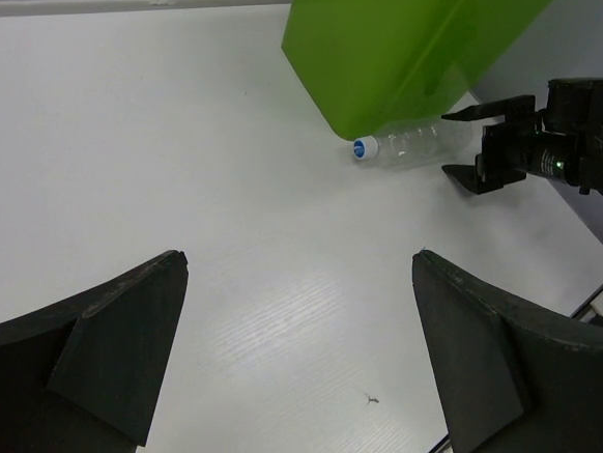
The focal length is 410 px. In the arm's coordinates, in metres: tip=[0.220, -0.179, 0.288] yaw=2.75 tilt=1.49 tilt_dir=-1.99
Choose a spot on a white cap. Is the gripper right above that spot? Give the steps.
White cap: at (367, 147)
Going straight down, the gripper lands at: (212, 391)
Offset right in the image ≈ 0.161 m
Offset up in the image ≈ 0.311 m
Image right, in the arm's axes = (cos(yaw), sin(yaw)) = (cos(2.75), sin(2.75)) = (-0.924, 0.382)
Image up, in the arm's axes = (-sin(yaw), cos(yaw)) = (-0.382, -0.924)
Move = offset right × image right + offset up × image up = 0.161 × (-0.924, 0.382) + 0.311 × (-0.382, -0.924) = (-0.268, -0.226) m
New position = tip + move = (0.220, -0.179) + (-0.268, -0.226) = (-0.048, -0.405) m
Distance to move = √((-0.268)² + (-0.226)²) = 0.351 m
Lined up (within 0.02 m)? 0.351 ≥ 0.02, so no
